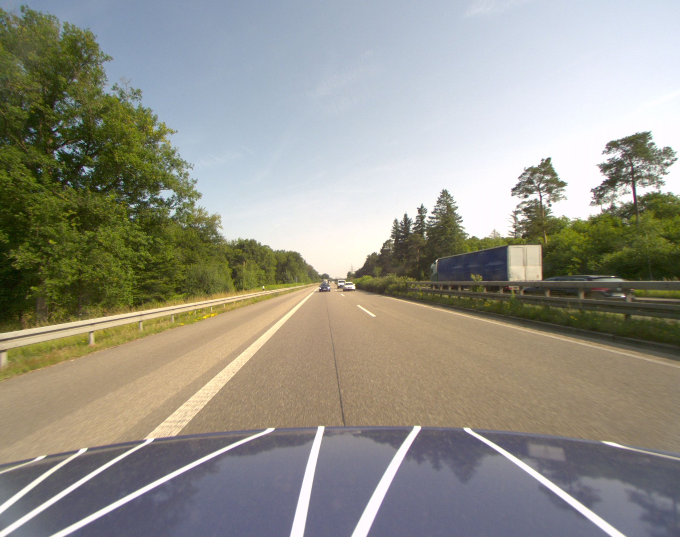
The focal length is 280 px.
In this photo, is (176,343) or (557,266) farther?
(557,266)

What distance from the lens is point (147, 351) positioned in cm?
698

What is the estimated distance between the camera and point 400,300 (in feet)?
75.0

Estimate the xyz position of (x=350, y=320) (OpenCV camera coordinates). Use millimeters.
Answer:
(358, 2211, 11943)

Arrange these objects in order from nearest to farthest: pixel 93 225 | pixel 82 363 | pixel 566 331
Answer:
pixel 82 363
pixel 566 331
pixel 93 225

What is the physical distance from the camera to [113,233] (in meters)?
14.1

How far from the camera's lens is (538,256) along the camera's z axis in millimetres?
20757

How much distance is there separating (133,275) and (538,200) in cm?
5543

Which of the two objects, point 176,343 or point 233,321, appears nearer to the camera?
point 176,343

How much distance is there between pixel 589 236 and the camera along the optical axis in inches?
1985

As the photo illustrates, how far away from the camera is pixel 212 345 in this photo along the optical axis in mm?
7577

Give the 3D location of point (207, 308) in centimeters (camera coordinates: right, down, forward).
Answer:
(-683, 208, 1401)

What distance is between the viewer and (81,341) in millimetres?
7766

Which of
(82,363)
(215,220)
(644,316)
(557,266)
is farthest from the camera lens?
(215,220)

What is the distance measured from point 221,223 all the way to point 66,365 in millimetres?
54822

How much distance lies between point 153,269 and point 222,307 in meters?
15.0

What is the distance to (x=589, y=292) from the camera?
8834 millimetres

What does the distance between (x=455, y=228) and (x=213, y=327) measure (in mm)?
82241

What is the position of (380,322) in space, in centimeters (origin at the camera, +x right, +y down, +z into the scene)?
(152, 214, 1114)

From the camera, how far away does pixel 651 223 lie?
30282 mm

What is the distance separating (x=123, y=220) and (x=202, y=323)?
10374 mm

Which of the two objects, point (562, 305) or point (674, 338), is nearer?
point (674, 338)

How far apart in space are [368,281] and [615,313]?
118ft
